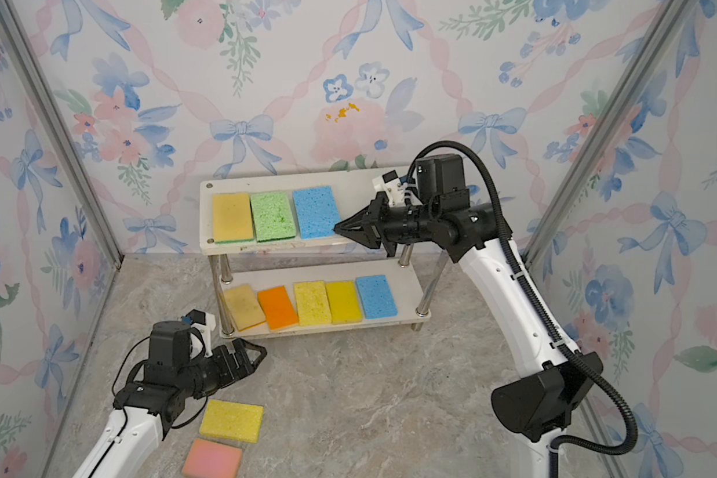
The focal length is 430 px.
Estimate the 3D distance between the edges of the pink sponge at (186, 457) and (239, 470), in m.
0.112
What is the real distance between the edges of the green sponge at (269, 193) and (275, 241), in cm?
11.3
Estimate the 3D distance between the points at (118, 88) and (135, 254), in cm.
48.1
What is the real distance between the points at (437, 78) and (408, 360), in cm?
61.5
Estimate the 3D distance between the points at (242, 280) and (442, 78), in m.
0.628
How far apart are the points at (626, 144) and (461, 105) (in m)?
0.353
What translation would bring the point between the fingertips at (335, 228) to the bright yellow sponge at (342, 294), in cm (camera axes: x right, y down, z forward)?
4.1, 11.4, 27.0
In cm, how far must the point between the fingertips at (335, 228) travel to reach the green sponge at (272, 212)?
12.0
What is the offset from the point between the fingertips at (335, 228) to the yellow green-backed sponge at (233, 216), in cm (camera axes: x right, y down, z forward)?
-18.5, -2.5, 1.7
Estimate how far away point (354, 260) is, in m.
1.231
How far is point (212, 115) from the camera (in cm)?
95.1
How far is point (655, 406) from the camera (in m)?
0.828
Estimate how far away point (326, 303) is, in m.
1.027
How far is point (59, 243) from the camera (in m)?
1.000
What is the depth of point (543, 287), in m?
1.218
